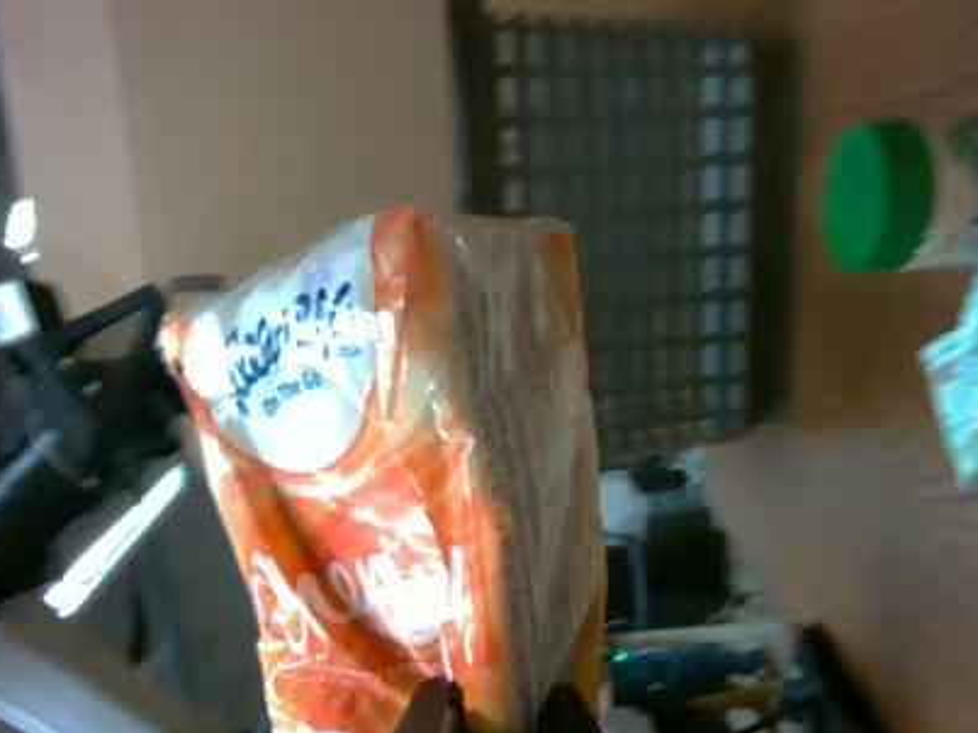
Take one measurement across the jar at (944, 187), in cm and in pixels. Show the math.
Actual span: about 5.8 cm
Endpoints: (943, 126), (946, 267)
Apparent span = sqrt((946 - 943)^2 + (267 - 126)^2) = 141 px
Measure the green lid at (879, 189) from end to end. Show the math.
Actual span: about 6.2 cm
Endpoints: (879, 120), (879, 269)
Apparent span = 269 - 120 = 149 px
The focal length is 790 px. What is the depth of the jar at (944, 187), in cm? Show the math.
Distance = focal length * actual span / apparent span = 790 * 5.8 / 141 = 32.5 cm
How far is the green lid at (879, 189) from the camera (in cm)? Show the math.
Distance = focal length * actual span / apparent span = 790 * 6.2 / 149 = 32.9 cm
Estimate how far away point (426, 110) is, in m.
1.132
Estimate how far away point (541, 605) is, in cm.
8.6
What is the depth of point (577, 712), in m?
0.082
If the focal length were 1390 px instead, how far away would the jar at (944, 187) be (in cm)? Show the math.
Distance = focal length * actual span / apparent span = 1390 * 5.8 / 141 = 57.2 cm
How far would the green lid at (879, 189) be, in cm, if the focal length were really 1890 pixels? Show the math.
Distance = focal length * actual span / apparent span = 1890 * 6.2 / 149 = 78.6 cm
